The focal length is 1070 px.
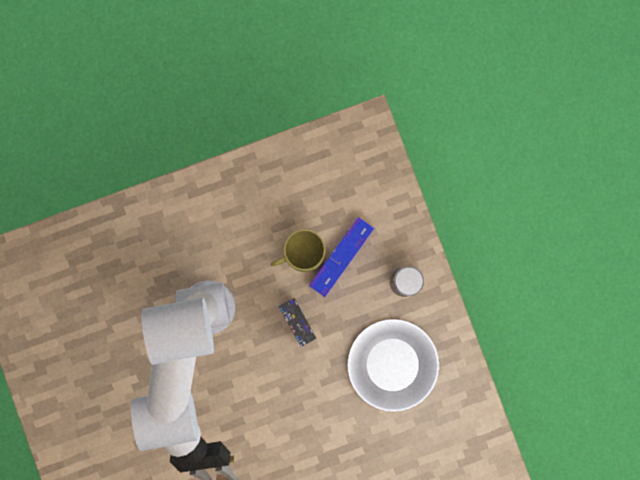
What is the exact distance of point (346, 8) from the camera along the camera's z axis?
11.268 ft

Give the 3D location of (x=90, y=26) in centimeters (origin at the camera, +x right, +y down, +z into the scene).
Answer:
(-73.3, -68.2, 341.5)

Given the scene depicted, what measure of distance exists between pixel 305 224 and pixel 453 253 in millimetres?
1044

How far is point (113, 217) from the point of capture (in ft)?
8.028

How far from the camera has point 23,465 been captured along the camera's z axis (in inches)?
130.76

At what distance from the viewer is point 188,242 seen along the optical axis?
8.026ft

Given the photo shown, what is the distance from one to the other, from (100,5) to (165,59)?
0.272m

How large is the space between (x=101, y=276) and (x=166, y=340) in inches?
30.74

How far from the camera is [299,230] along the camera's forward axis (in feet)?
7.711

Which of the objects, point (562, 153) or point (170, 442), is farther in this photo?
point (562, 153)

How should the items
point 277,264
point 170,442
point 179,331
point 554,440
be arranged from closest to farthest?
point 179,331, point 170,442, point 277,264, point 554,440

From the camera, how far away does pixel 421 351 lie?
2.431 metres

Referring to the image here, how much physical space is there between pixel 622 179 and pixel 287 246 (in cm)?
143.7

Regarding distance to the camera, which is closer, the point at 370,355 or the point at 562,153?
the point at 370,355

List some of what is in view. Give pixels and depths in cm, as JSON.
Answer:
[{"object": "can", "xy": [406, 281], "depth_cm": 232.8}, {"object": "box", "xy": [297, 322], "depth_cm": 226.8}]

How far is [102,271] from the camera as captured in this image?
8.000 ft

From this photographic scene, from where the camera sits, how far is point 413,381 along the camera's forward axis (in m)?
2.431

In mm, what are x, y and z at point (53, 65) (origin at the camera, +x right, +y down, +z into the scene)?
(-848, -555, 3404)
